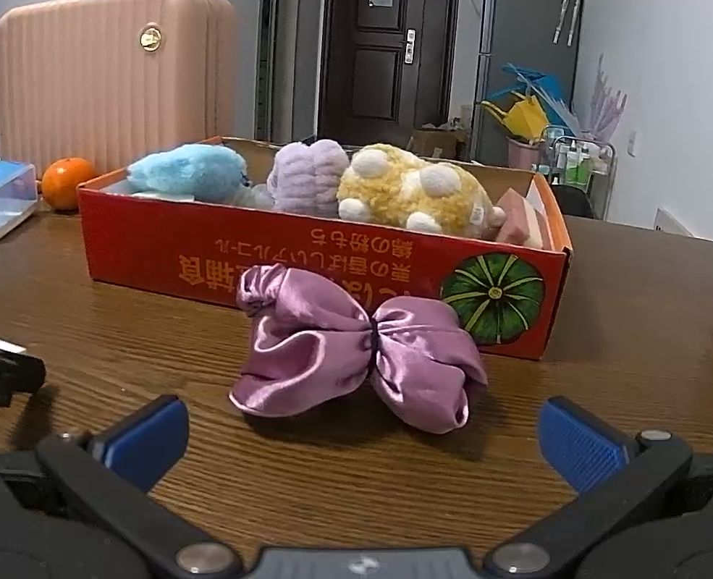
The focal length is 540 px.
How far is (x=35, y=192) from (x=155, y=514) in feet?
1.823

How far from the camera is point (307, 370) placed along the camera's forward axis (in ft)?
0.742

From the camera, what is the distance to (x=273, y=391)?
23.2cm

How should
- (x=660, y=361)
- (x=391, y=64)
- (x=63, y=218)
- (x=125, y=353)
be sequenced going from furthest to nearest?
(x=391, y=64)
(x=63, y=218)
(x=660, y=361)
(x=125, y=353)

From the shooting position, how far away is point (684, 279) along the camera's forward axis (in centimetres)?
45.4

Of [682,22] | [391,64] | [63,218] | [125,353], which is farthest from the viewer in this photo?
[391,64]

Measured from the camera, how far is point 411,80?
14.864ft

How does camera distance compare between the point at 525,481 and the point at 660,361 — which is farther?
the point at 660,361

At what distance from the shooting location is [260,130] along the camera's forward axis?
3.706 m

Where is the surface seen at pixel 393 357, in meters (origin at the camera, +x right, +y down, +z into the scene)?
(0.016, 0.030, 0.237)

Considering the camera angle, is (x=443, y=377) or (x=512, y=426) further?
(x=512, y=426)

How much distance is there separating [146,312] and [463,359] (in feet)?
0.694

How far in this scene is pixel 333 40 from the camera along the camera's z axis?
449.7 cm

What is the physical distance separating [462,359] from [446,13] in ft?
15.525

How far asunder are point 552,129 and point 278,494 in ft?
7.541

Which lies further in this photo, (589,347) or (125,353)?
(589,347)

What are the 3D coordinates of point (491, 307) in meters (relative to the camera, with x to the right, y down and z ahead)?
(0.077, 0.011, 0.303)

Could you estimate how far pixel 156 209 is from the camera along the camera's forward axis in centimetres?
32.9

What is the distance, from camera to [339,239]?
12.08 inches

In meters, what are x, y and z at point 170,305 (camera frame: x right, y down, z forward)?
(-0.125, 0.011, 0.347)

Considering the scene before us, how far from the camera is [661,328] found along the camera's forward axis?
1.181 feet

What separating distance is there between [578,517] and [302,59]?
4.474 metres

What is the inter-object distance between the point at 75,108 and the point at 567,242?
1.778ft
